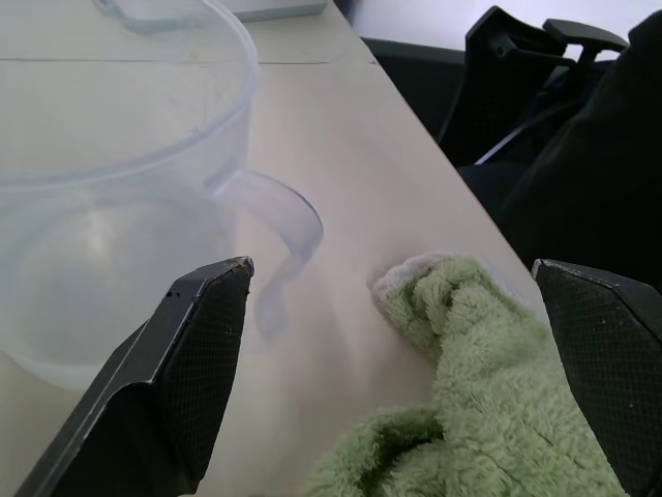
Note to self: check how much farther point (435, 167) is from the camera than point (606, 342). Answer: 20.4 centimeters
Tell me the distance between point (435, 167) and point (173, 355). Answer: 24.8 centimeters
depth of point (613, 377) Answer: 7.1 centimeters
Checking: how far is point (173, 355) from my camera right now? Answer: 6.0 centimeters
Camera-to-point (147, 383) range? Answer: 5.6 centimeters
Who's closer to the camera, point (477, 370) or point (519, 110)? Answer: point (477, 370)
Not the pixel distance, the real one: how far is point (613, 377) from point (477, 370)? Answer: 5.5 centimeters
